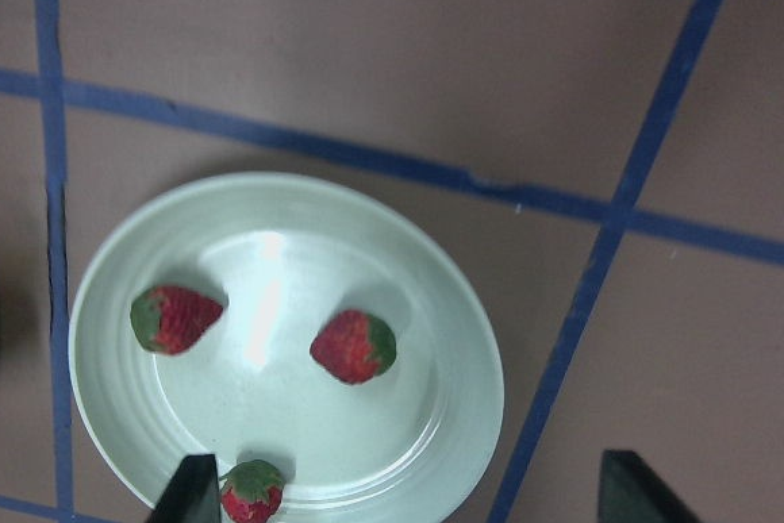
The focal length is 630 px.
Question: the plate how wide
Options: 280 mm | 587 mm | 406 mm | 194 mm
Answer: 194 mm

Question: What distance separates the plate from the camera?
Options: 222 mm | 317 mm
Answer: 317 mm

